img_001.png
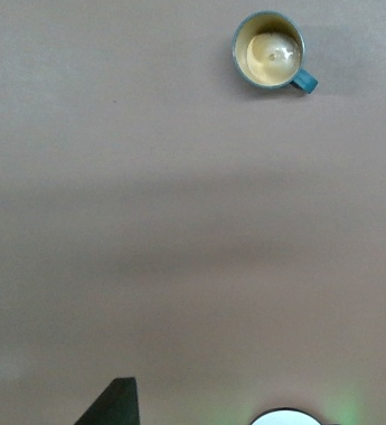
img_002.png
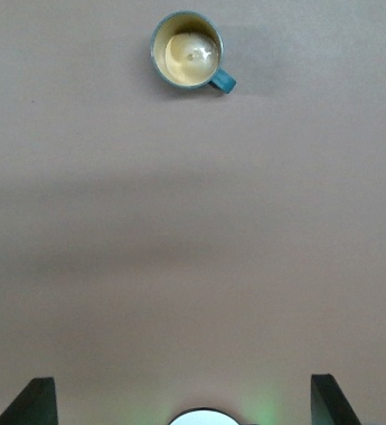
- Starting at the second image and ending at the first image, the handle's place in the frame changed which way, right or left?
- Right.
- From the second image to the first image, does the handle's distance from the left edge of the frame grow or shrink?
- Grow.
